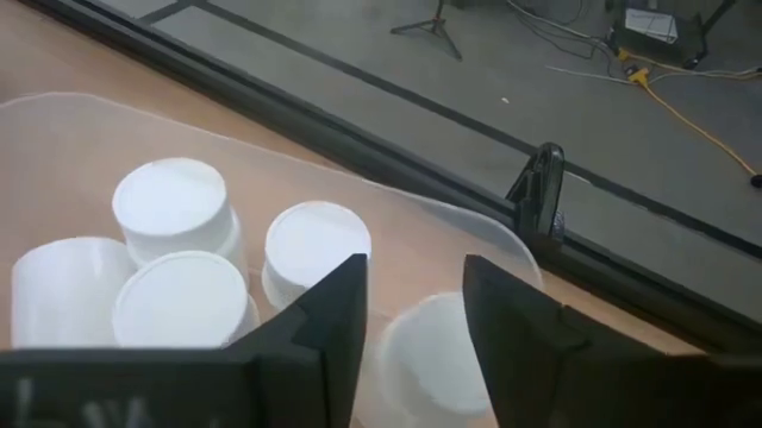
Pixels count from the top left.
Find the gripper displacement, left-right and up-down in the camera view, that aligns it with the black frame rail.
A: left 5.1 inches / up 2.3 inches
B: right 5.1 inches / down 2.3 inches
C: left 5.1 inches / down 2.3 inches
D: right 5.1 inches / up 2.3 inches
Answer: B
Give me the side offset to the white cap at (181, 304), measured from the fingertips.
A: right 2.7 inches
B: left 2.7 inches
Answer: B
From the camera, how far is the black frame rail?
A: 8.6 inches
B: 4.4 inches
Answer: A
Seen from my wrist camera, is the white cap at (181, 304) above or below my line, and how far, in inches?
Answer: Down 0.4 inches
